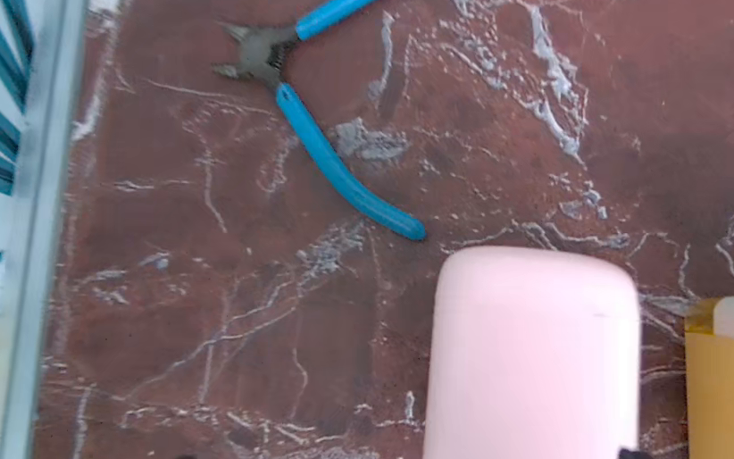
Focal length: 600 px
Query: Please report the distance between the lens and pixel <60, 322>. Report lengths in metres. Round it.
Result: 0.28
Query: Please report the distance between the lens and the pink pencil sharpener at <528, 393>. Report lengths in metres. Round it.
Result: 0.15
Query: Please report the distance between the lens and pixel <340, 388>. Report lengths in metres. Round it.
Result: 0.25
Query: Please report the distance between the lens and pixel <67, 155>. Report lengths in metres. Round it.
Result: 0.29
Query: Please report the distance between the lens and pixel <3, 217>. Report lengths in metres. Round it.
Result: 0.34
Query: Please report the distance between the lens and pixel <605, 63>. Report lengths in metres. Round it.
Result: 0.24
